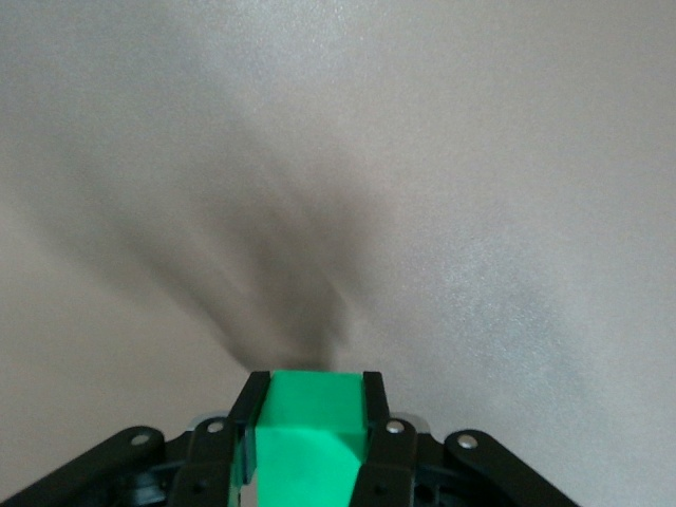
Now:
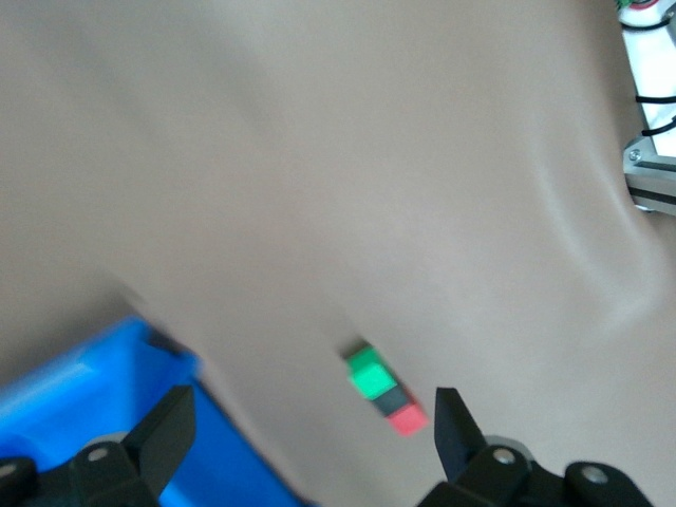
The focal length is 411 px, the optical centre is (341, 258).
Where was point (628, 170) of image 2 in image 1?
out of view
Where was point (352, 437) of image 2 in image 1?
out of view
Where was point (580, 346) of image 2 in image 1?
out of view
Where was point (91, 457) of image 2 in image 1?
on the gripper
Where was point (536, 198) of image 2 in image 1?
out of view
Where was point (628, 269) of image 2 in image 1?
out of view
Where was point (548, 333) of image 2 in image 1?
out of view
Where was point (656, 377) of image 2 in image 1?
out of view
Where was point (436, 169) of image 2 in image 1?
out of view
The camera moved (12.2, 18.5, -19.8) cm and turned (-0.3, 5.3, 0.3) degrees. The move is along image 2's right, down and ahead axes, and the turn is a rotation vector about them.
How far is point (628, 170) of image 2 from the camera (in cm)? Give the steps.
In image 1: out of view, so can't triangulate
Depth ≈ 42.2 cm
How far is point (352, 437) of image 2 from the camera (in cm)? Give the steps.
In image 1: out of view, so can't triangulate
Depth ≈ 49.7 cm
